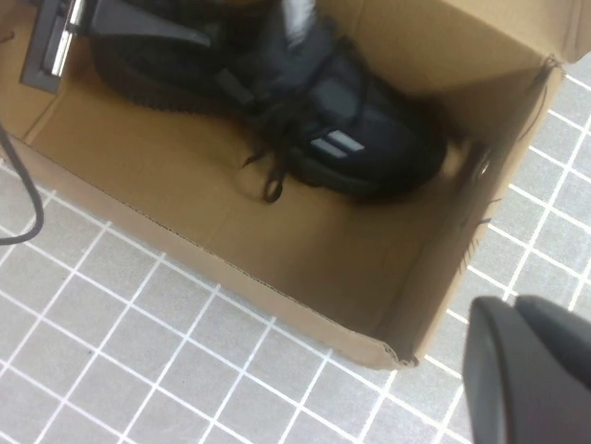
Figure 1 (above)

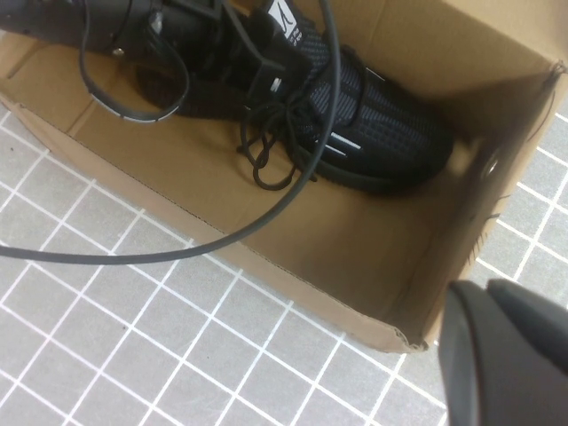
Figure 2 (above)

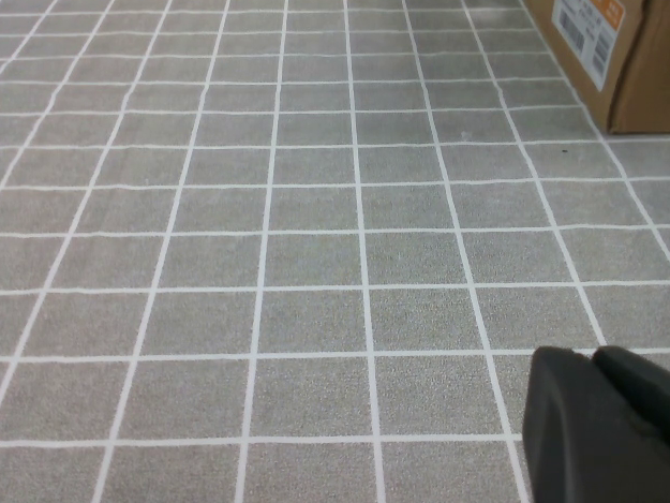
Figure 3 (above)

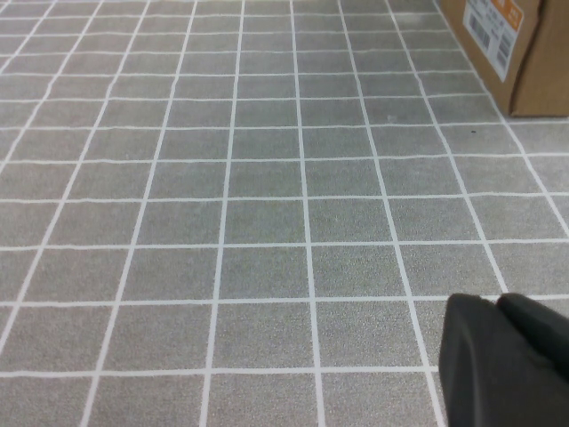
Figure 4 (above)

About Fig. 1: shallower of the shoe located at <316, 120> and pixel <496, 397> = pixel <496, 397>
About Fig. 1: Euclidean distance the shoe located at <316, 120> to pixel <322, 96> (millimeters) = 17
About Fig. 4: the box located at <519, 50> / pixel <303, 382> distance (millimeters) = 271
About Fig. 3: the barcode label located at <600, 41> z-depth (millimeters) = 392
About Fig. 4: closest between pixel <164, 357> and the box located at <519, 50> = pixel <164, 357>
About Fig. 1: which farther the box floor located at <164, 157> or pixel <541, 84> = box floor located at <164, 157>
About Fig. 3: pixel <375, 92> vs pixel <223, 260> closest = pixel <223, 260>
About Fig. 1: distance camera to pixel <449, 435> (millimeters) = 416
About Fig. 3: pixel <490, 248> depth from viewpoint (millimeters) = 321
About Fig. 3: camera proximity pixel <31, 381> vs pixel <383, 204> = pixel <31, 381>
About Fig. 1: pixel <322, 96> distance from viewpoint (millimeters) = 405
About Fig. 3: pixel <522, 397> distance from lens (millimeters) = 255
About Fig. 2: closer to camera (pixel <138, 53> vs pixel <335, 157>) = pixel <138, 53>
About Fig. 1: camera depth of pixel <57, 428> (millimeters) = 395
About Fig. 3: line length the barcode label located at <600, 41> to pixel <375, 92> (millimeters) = 139
